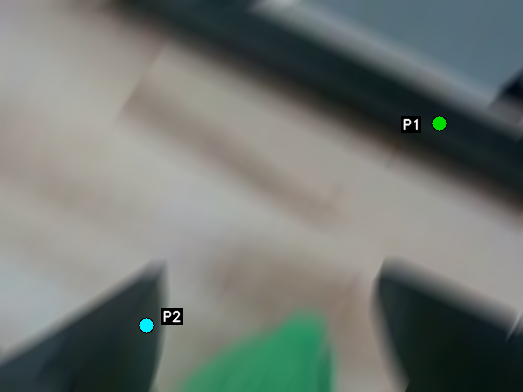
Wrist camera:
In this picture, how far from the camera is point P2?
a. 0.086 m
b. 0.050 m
a
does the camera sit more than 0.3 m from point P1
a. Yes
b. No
b
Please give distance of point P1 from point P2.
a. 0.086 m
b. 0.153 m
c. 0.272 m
b
